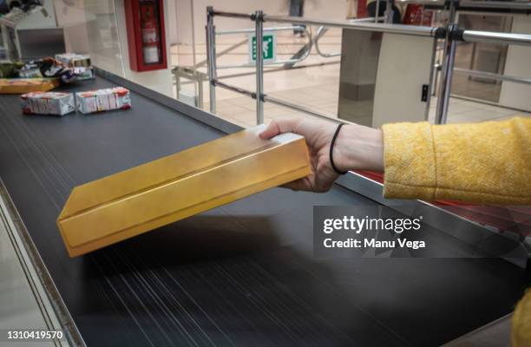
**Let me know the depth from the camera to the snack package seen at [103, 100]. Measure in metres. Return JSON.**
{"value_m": 1.648}

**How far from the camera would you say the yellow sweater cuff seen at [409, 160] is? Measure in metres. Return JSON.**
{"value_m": 0.921}

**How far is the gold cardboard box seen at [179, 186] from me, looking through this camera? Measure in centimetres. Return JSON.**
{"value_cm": 96.9}

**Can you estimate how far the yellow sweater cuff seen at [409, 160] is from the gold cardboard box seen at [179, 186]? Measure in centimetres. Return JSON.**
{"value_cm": 30.1}

